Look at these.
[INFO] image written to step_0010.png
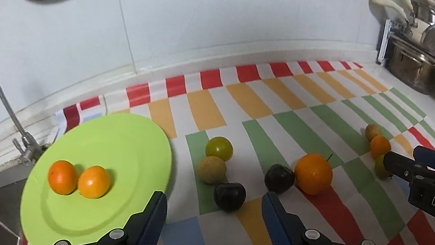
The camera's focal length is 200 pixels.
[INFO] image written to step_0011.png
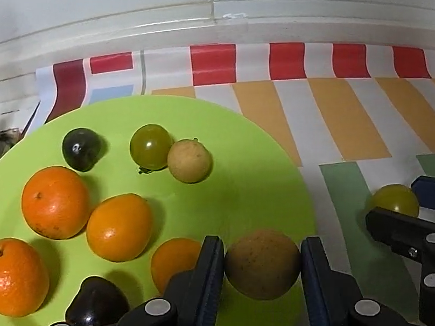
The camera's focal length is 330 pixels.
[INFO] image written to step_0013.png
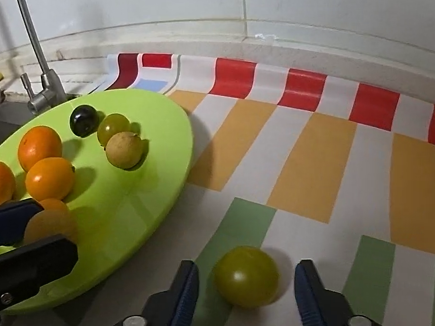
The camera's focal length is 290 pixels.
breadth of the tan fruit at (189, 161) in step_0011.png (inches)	1.0
